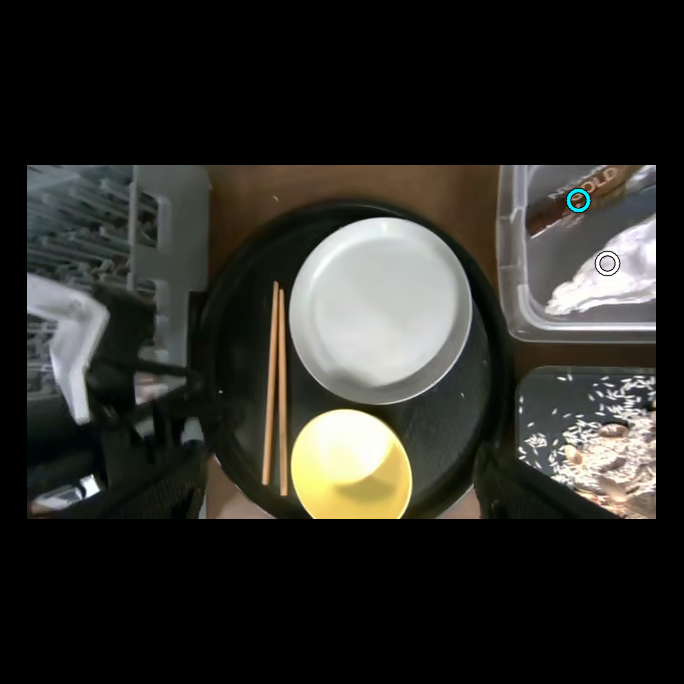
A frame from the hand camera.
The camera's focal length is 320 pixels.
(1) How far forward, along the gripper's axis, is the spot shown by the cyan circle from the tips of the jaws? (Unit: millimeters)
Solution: 199 millimetres
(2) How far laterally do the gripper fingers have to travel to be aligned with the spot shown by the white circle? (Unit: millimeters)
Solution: Right 206 millimetres
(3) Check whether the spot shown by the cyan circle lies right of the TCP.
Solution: Yes
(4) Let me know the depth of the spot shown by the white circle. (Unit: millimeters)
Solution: 243 millimetres
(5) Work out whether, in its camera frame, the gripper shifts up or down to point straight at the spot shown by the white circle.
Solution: Up
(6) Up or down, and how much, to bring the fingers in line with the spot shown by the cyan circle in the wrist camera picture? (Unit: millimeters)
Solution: Up 69 millimetres
